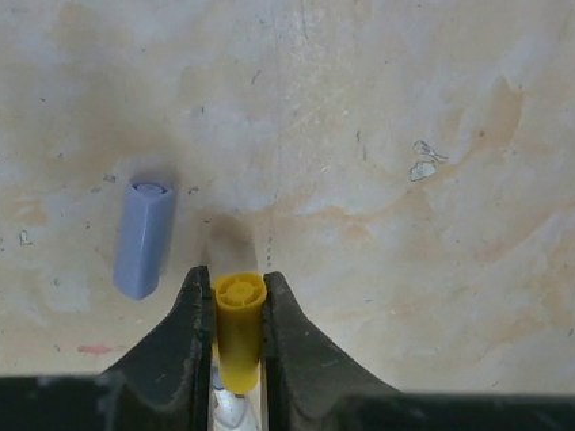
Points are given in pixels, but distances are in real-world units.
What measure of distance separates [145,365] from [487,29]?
4.88 inches

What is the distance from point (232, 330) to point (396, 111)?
0.075m

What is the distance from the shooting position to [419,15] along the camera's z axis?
0.140 meters

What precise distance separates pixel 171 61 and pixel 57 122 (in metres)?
0.032

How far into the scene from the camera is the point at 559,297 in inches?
7.83

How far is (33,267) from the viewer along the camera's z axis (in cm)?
14.0

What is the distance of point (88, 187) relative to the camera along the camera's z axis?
0.443 feet

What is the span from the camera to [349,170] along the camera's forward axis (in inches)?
6.05

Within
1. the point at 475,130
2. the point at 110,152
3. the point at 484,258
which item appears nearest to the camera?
the point at 110,152

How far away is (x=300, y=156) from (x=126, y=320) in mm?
71

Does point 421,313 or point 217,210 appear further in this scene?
point 421,313

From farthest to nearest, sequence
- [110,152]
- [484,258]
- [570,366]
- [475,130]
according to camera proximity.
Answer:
1. [570,366]
2. [484,258]
3. [475,130]
4. [110,152]

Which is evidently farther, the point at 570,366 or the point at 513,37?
the point at 570,366

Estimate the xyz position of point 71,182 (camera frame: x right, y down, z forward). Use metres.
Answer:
(-0.056, -0.009, 0.133)

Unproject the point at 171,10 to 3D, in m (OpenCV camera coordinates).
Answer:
(-0.027, -0.048, 0.123)

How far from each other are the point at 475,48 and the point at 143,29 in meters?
0.089

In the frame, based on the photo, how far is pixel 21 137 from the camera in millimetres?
125

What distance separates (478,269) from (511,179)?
0.032 m

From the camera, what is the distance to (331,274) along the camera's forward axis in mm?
168

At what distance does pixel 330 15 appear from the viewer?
13.4 cm

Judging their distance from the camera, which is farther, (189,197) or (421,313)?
(421,313)

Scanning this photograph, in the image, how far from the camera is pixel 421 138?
0.511ft

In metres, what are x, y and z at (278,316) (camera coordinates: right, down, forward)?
(-0.002, 0.020, 0.107)
